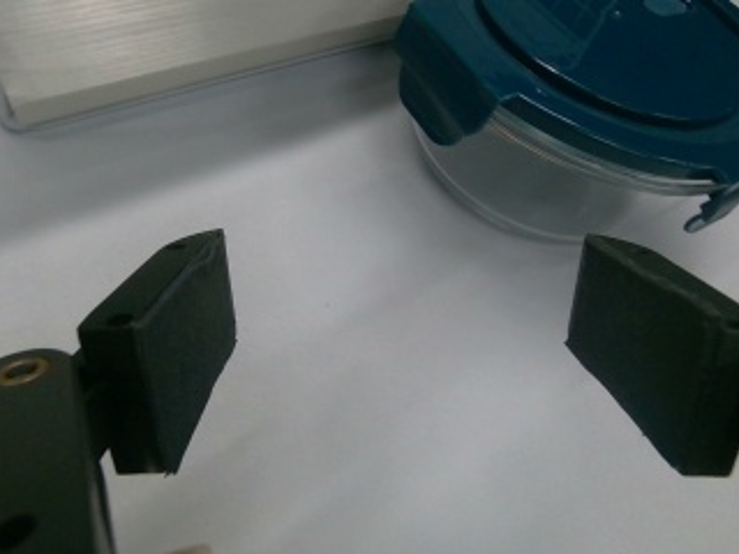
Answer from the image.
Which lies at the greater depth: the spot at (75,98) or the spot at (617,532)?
spot at (75,98)
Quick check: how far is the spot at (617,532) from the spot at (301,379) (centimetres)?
10.9
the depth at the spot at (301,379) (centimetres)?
15.8
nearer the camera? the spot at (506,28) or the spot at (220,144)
spot at (506,28)
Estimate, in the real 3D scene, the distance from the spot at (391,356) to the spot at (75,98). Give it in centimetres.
14.9
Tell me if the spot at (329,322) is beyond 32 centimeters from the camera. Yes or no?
no
